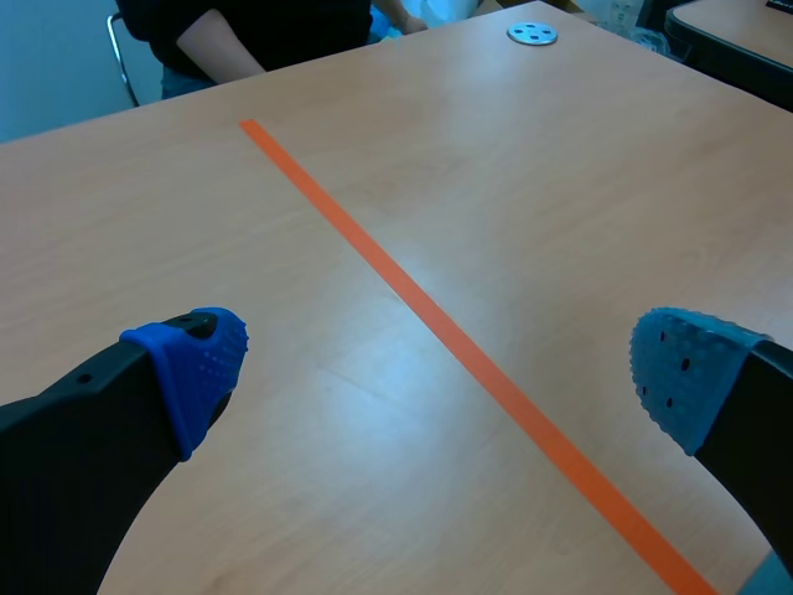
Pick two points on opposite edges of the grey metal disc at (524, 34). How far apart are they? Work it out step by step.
Real span ≈ 7.5 cm
Edges: (508, 34), (556, 34)
Span in pixels = 556 − 508 = 48 px
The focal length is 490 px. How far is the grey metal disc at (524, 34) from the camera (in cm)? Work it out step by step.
Depth = focal length × real span / span in pixels = 490 × 7.5 / 48 = 76.6 cm
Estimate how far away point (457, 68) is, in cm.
65.7
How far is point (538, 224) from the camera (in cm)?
46.1
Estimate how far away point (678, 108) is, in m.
0.617
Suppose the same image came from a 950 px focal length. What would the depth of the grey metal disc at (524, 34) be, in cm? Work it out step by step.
Depth = focal length × real span / span in pixels = 950 × 7.5 / 48 = 148.4 cm
